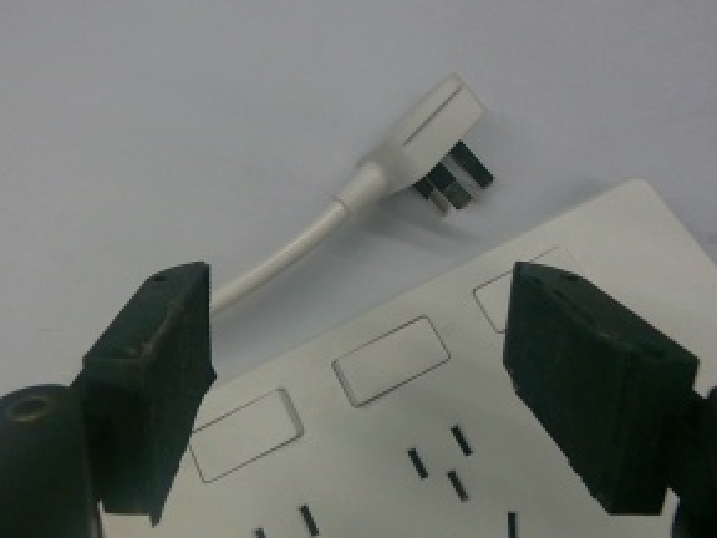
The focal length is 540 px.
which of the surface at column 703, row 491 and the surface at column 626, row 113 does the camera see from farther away The surface at column 626, row 113
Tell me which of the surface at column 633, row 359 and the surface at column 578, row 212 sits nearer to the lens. The surface at column 633, row 359
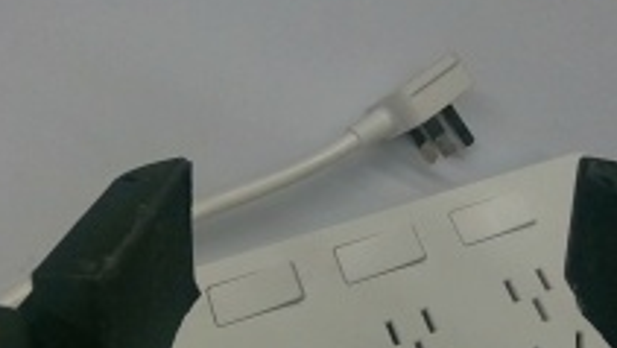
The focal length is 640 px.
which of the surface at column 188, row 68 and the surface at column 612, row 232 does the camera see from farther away The surface at column 188, row 68
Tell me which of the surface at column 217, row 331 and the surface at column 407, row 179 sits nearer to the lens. The surface at column 217, row 331
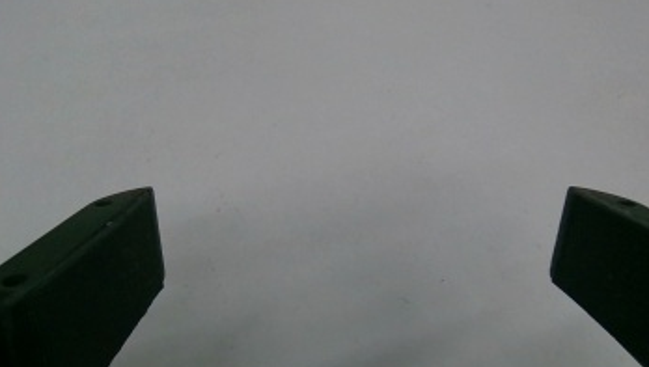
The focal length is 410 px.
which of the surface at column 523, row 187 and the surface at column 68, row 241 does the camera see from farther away The surface at column 523, row 187
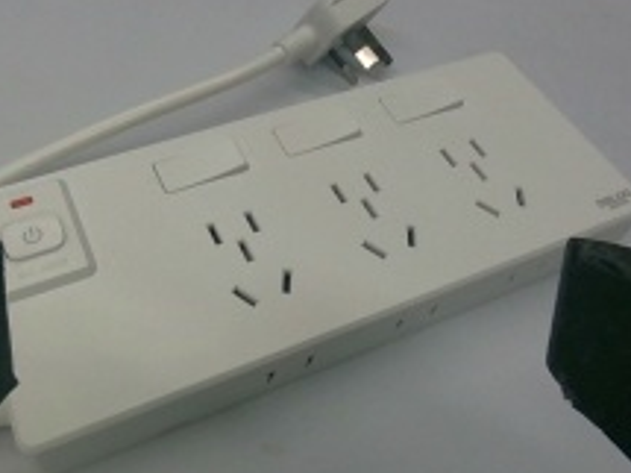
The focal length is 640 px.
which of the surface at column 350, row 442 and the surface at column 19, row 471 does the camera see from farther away The surface at column 350, row 442
